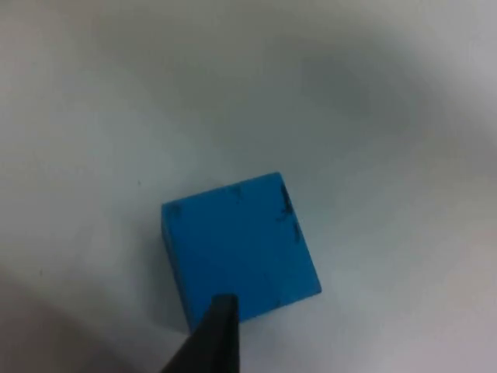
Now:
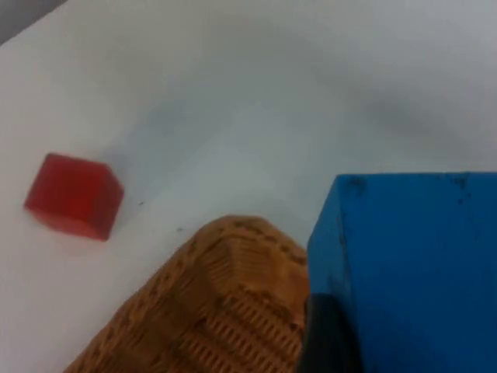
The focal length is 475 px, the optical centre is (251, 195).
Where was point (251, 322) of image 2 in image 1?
out of view
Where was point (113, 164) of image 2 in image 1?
out of view
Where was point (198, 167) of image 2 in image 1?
out of view
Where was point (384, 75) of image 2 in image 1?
out of view
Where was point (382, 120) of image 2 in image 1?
[120, 40]
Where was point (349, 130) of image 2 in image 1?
[56, 60]
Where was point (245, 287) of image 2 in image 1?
out of view
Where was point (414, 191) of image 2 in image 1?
moved
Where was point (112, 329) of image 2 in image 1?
out of view
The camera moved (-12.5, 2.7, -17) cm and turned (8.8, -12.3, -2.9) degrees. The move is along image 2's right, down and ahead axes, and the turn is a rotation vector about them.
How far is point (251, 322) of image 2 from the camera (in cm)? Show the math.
In image 1: out of view, so can't triangulate
Depth by eye ~ 34.3 cm
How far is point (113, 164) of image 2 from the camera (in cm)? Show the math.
In image 1: out of view, so can't triangulate
Depth by eye ~ 41.2 cm
